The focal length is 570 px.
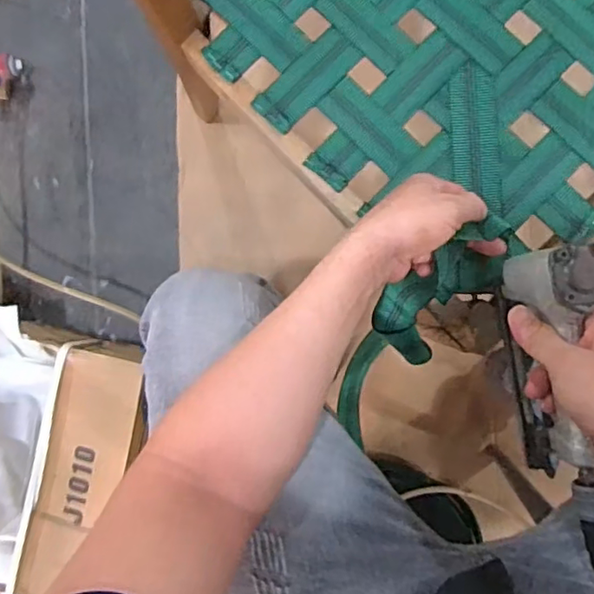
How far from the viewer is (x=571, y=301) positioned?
0.406m

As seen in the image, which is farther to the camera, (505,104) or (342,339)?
(505,104)

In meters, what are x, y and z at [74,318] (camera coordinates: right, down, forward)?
(-0.395, 0.037, 1.031)

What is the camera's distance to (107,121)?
3.371 ft

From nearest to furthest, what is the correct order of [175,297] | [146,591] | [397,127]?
[146,591] < [175,297] < [397,127]

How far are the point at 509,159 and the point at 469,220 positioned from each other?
0.359 feet

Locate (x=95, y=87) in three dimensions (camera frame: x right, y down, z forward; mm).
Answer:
(-359, -376, 1021)

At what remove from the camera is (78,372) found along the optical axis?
877 mm

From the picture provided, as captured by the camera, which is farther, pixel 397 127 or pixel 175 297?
pixel 397 127

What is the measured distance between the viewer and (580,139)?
545 mm

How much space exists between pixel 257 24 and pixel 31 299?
2.300ft

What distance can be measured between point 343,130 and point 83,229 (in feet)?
2.099

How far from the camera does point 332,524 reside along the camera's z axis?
0.472 metres

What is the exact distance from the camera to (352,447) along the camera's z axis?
19.83 inches

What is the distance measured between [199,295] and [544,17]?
425mm

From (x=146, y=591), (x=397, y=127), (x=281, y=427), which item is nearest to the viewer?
(x=146, y=591)

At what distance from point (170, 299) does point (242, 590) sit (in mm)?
237

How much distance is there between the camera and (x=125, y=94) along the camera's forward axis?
1.019 m

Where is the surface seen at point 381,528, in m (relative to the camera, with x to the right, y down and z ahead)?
(0.071, 0.194, 0.488)

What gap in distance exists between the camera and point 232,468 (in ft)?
1.294

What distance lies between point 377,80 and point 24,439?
784 millimetres

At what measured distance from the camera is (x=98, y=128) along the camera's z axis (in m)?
1.028

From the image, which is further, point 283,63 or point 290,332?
point 283,63
